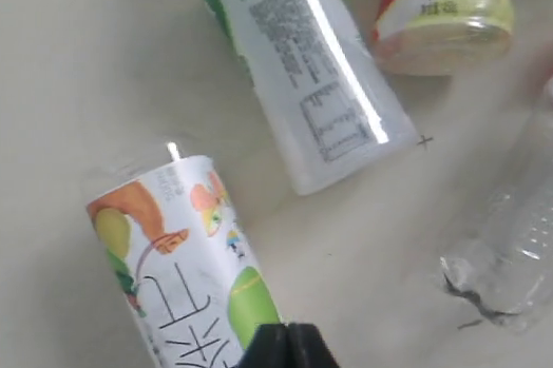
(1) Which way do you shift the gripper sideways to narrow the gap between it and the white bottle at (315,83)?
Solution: Right.
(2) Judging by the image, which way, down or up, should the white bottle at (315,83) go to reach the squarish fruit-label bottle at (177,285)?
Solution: Down.
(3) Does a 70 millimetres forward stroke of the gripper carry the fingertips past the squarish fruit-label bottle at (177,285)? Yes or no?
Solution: No.
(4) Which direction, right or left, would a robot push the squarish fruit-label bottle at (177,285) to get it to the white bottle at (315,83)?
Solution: Right.
